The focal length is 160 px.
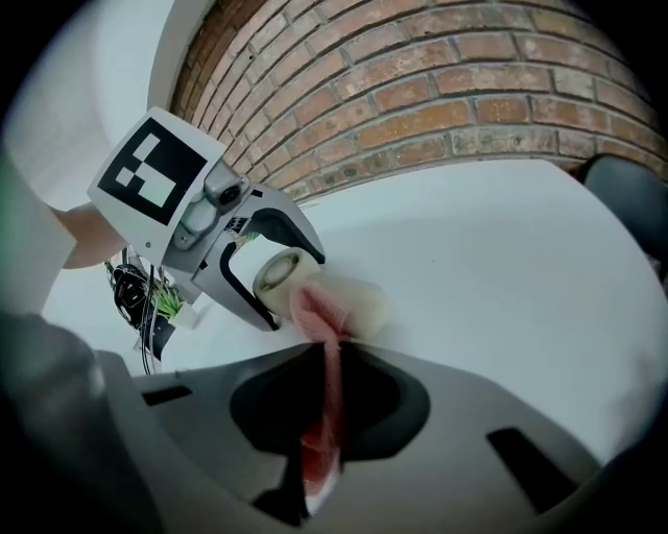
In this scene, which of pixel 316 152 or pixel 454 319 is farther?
pixel 316 152

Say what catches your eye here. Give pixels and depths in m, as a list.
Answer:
- pink cloth (318, 314): 0.114 m

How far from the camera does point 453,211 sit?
6.30 inches

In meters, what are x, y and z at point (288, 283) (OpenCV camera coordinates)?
(-0.043, 0.018, 0.140)

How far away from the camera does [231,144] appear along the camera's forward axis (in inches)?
15.77

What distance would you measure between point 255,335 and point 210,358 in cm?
9.5

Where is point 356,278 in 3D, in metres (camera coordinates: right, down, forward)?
(0.021, 0.016, 0.159)

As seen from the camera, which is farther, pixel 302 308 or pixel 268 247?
pixel 268 247

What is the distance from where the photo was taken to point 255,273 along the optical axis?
28.3 cm

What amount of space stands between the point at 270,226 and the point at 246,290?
0.248ft

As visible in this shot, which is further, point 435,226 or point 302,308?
point 435,226

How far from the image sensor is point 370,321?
0.357ft

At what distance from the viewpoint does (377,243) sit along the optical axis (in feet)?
0.606

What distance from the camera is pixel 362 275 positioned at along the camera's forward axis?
15.8 centimetres

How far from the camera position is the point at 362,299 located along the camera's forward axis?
0.111 metres

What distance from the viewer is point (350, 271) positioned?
0.172m

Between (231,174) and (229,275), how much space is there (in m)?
0.083

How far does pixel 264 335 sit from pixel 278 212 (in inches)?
5.27
